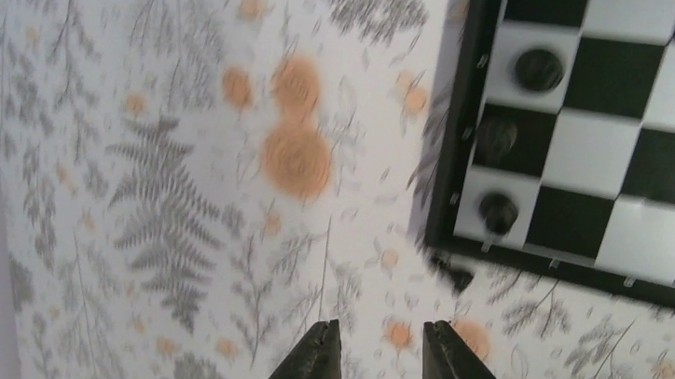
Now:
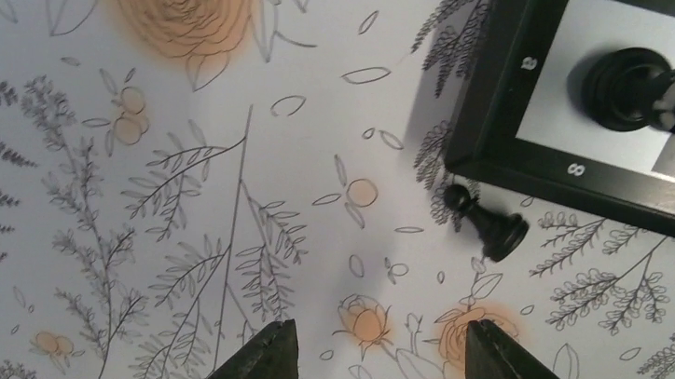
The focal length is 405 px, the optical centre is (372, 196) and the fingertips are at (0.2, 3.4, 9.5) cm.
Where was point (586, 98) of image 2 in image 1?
[482, 215]
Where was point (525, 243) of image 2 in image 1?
[478, 285]
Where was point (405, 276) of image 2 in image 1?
[416, 305]
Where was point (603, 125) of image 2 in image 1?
[490, 228]
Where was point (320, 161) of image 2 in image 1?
[367, 242]
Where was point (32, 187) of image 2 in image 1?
[223, 258]
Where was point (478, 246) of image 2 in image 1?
[452, 287]
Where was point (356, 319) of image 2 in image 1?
[392, 331]
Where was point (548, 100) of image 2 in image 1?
[466, 215]
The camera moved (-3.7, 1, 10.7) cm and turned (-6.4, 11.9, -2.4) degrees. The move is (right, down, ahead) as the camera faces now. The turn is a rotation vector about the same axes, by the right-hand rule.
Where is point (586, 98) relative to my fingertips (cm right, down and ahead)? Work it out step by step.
Match in image 1: (482, 215)
Lens distortion: small
Corrected for the turn = (482, 215) rotated by (6.4, -11.9, 2.4) degrees = (395, 172)
Parallax in x = 395 − 586 = -191 px
Pixels from centre = 395 − 372 = 23 px
Depth = (focal length × move right − pixels from centre × move ahead) / parallax = (405 × (-3.7) − 23 × 10.7) / (-191) = (-1498.5 − 246.1) / (-191) = -1744.6 / (-191) = 9.1 cm
Right of the camera = (x − centre x) × depth / focal length = (586 − 372) × 9.1 / 405 = 4.8 cm
Down from the camera = (y − centre y) × depth / focal length = (98 − 196) × 9.1 / 405 = -2.2 cm
From the fingertips = (right, down, depth) − fingertips = (4.8, -2.2, 9.1) − (0.2, 3.4, 9.5) = (4.6, -5.6, -0.4) cm
If I closed now, would that point be between the fingertips? no
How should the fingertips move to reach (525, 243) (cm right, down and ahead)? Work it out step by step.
Match in image 1: (478, 285)
Lens distortion: small
Corrected for the turn = (478, 285) rotated by (6.4, -11.9, 2.4) degrees = (388, 239)
Parallax in x = 388 − 525 = -137 px
Pixels from centre = 388 − 372 = 16 px
Depth = (focal length × move right − pixels from centre × move ahead) / parallax = (405 × (-3.7) − 16 × 10.7) / (-137) = (-1498.5 − 171.2) / (-137) = -1669.7 / (-137) = 12.2 cm
Right of the camera = (x − centre x) × depth / focal length = (525 − 372) × 12.2 / 405 = 4.6 cm
Down from the camera = (y − centre y) × depth / focal length = (243 − 196) × 12.2 / 405 = 1.4 cm
From the fingertips = (right, down, depth) − fingertips = (4.6, 1.4, 12.2) − (0.2, 3.4, 9.5) = (4.4, -2.0, 2.7) cm
If I closed now, would that point be between the fingertips? no
